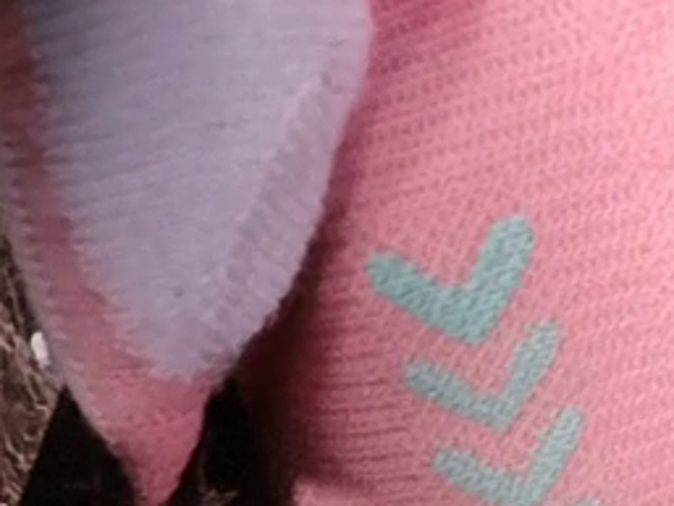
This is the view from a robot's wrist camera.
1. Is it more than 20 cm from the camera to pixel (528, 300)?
no
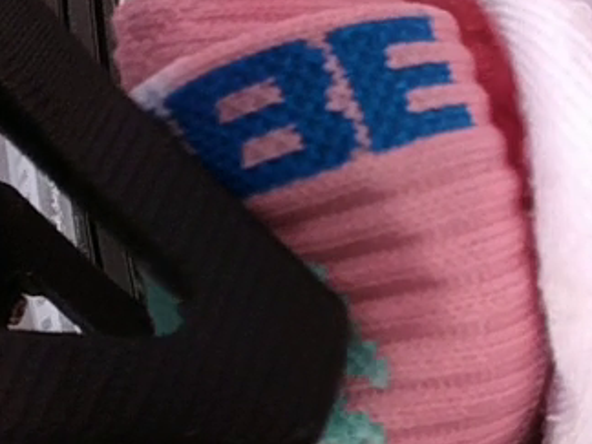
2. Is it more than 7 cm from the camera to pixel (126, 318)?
yes
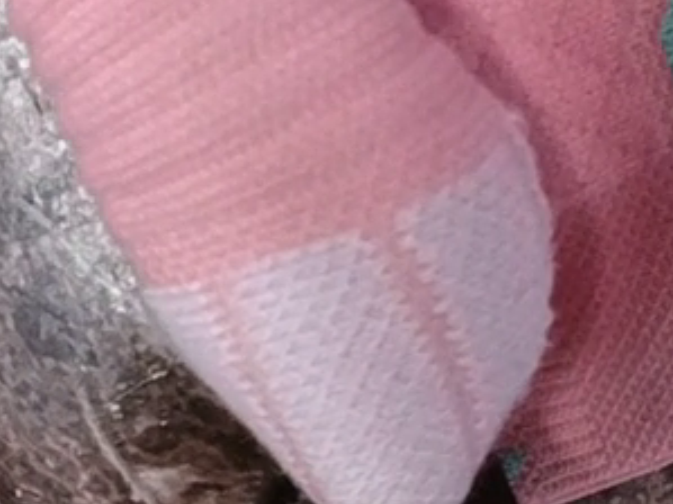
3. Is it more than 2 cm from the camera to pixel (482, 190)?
yes
